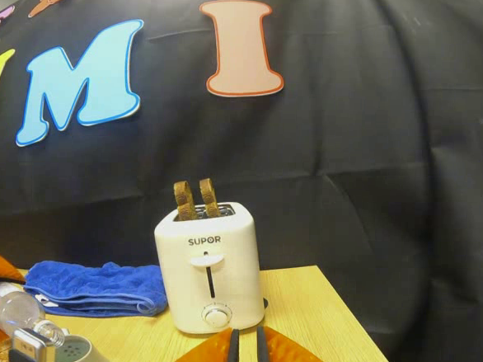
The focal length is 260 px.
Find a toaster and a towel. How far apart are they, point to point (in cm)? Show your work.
Toaster: at (208, 244), depth ≈ 28.8 cm
Towel: at (105, 292), depth ≈ 38.2 cm
Gap across the image ≈ 22.1 cm
Depth gap = 38.2 − 28.8 = 9.4 cm
Straight-line distance = √(gap across the image² + depth gap²) = √(22.1² + 9.4²) = 24.0 cm
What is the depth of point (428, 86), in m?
0.35
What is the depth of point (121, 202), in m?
0.50
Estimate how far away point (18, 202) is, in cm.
47.4
